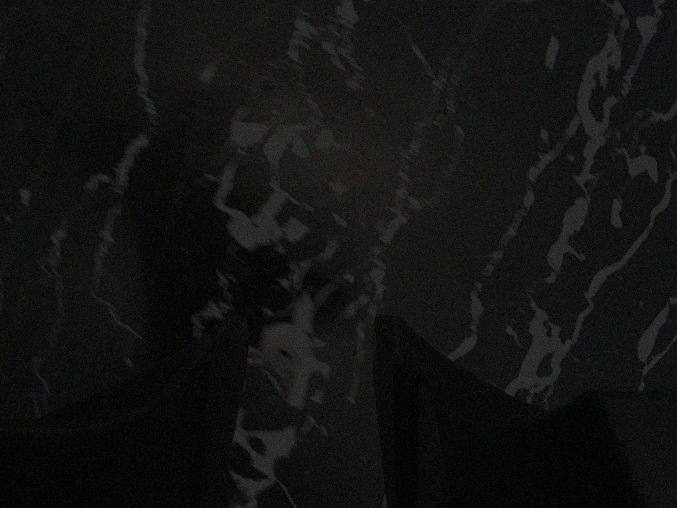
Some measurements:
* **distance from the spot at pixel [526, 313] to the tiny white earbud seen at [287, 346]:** 9.7 centimeters
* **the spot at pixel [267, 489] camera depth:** 18.1 centimeters
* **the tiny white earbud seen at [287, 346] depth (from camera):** 16.9 centimeters
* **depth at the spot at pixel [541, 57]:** 16.6 centimeters
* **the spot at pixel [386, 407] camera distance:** 12.4 centimeters
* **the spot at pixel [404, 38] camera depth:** 15.3 centimeters
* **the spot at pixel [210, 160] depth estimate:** 14.7 centimeters
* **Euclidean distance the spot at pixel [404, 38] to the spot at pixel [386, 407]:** 11.2 centimeters
